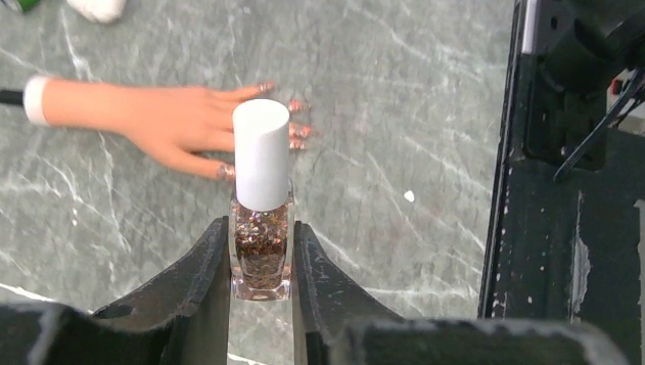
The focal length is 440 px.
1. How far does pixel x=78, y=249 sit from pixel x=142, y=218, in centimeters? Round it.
Around 6 cm.
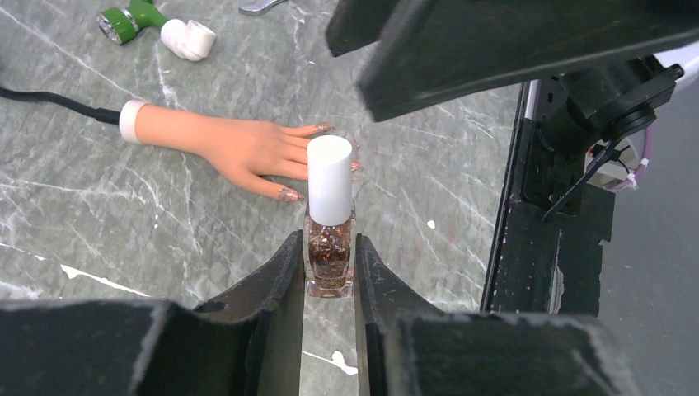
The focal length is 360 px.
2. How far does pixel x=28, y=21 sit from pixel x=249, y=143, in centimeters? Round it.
Around 37 cm.
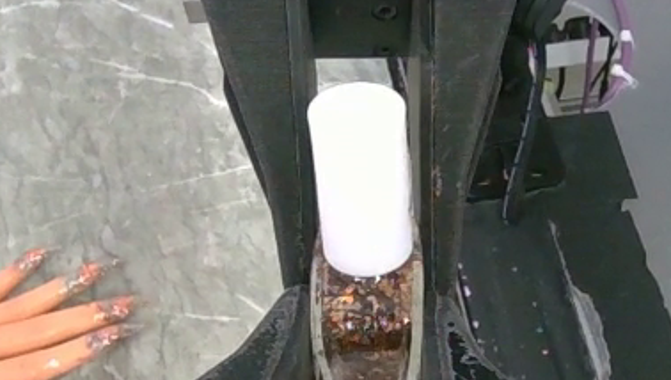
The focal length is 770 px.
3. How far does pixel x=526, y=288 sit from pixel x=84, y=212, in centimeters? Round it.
Around 27 cm.
